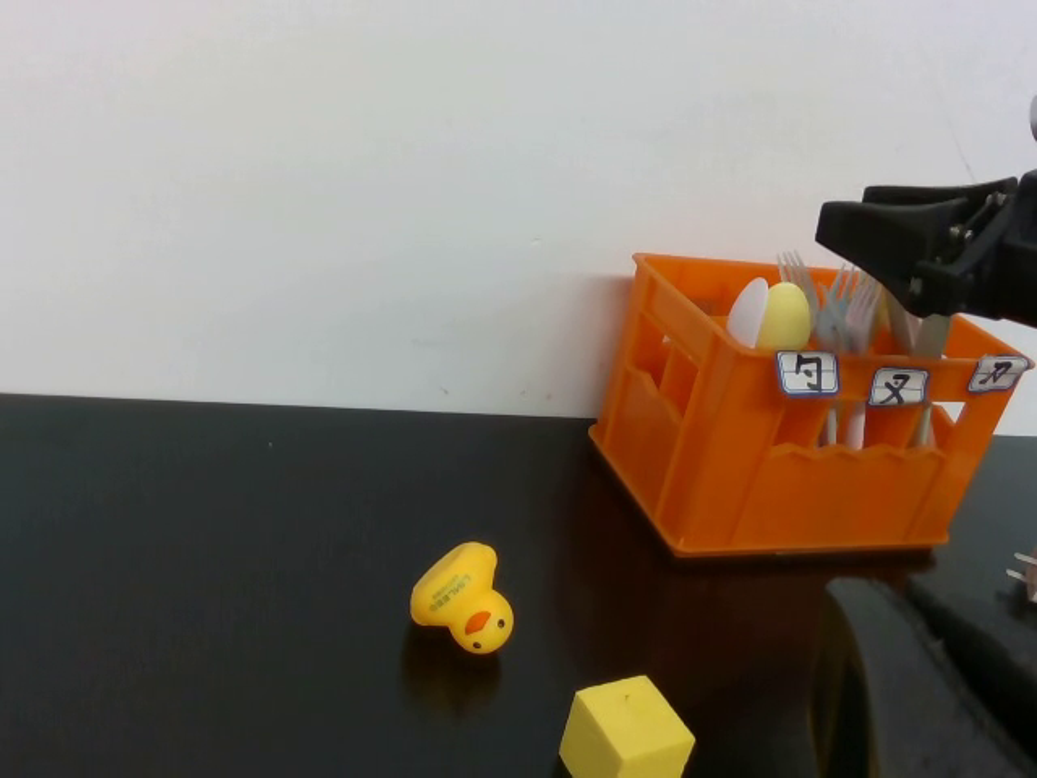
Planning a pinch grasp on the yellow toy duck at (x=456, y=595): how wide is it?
roughly 4.6 cm
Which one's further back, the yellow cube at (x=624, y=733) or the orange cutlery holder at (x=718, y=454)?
Looks like the orange cutlery holder.
